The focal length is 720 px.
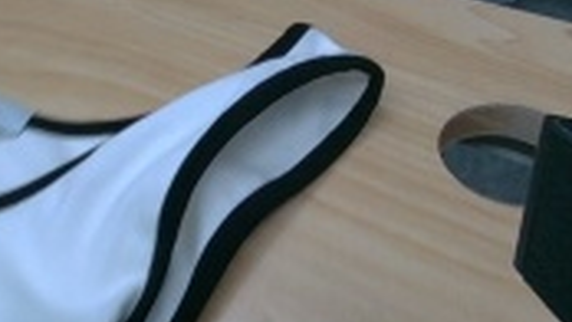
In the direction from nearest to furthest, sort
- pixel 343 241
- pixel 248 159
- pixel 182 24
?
pixel 343 241
pixel 248 159
pixel 182 24

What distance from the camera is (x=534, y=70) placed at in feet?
0.989

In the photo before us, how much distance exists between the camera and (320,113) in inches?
11.13

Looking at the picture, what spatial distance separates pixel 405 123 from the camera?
282mm

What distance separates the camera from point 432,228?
24.8cm

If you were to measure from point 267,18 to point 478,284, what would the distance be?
154mm

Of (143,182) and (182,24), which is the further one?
(182,24)

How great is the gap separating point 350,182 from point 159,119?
0.071m

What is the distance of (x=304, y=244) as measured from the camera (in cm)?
24.3

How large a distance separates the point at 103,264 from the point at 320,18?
159 mm

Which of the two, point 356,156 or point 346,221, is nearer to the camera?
point 346,221

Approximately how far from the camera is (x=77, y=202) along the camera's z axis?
0.789ft

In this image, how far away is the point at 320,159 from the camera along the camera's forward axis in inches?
10.46

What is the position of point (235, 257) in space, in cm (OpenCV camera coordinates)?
(-1.7, 3.2, 23.9)

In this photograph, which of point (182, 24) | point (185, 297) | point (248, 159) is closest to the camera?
point (185, 297)

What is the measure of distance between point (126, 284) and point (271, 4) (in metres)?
0.165

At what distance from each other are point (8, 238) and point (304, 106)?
0.122m

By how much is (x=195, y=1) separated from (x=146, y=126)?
0.108 m

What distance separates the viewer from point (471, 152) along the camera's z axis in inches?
10.87

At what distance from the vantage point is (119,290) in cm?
22.0

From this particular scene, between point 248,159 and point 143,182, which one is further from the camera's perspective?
point 248,159

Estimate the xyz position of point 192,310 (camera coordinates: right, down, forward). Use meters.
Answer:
(-0.029, 0.045, 0.221)

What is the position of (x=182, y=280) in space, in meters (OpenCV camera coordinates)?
(-0.034, 0.038, 0.231)
